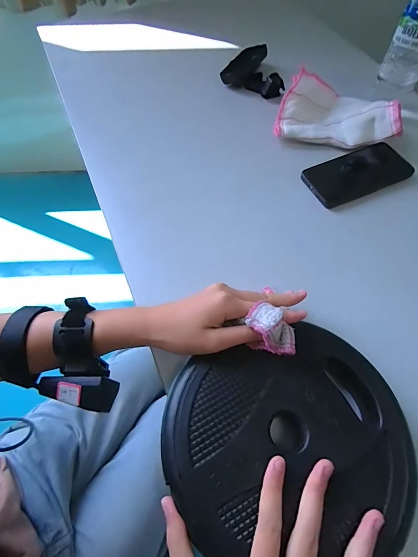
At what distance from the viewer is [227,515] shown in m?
0.25

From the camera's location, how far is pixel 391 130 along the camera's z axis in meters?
0.46

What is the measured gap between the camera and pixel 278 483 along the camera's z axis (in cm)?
24.7

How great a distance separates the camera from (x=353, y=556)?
0.23 meters

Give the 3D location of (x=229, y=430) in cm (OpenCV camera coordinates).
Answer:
(1.7, 12.5, 27.4)

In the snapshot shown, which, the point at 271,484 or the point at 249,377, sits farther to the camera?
the point at 249,377

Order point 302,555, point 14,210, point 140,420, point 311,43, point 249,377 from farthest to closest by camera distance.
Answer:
point 14,210 > point 311,43 > point 140,420 > point 249,377 > point 302,555

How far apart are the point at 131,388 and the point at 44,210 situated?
1080 mm

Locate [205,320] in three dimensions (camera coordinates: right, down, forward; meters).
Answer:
(-0.003, 0.037, 0.286)

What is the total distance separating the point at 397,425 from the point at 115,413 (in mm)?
434

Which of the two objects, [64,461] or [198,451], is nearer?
[198,451]

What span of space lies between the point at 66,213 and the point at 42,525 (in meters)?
1.21

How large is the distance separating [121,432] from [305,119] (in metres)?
0.60

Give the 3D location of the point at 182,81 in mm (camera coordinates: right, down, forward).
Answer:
(-52, -376, 602)

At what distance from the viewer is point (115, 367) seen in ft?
2.00

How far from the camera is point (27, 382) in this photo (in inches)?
12.69

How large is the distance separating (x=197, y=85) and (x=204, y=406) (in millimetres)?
573

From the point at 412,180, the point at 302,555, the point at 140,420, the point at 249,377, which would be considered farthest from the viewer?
the point at 140,420

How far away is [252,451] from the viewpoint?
0.27 m

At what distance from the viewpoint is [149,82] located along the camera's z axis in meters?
0.60

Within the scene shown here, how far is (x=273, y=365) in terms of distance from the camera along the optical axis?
0.30 meters

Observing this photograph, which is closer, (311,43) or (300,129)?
(300,129)

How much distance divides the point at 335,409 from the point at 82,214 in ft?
4.44
